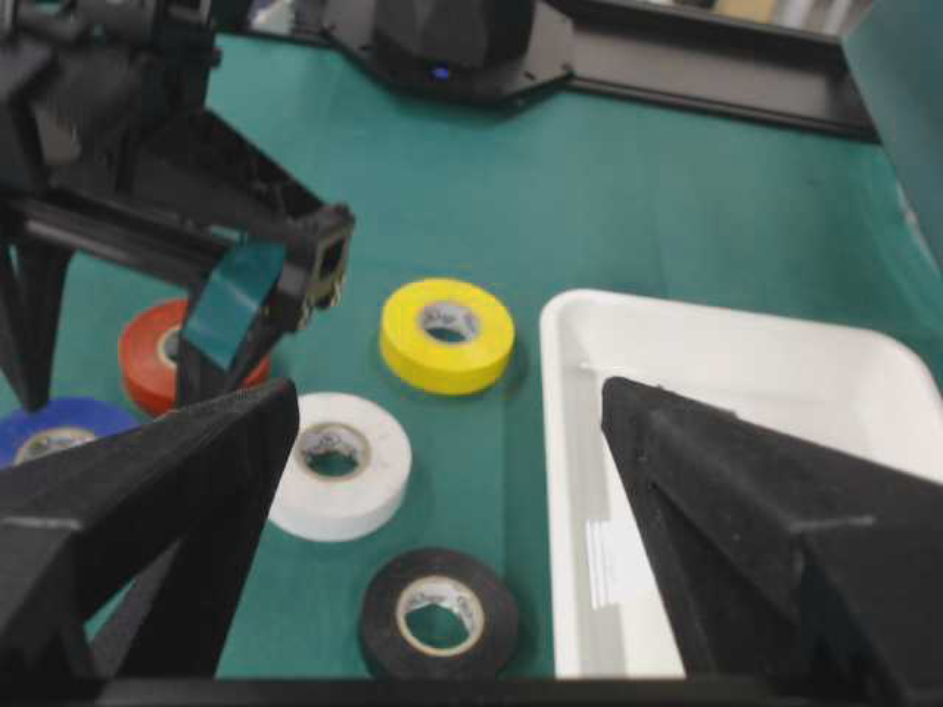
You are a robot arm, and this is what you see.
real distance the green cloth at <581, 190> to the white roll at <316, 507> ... 339 mm
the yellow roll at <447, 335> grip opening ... 71 mm
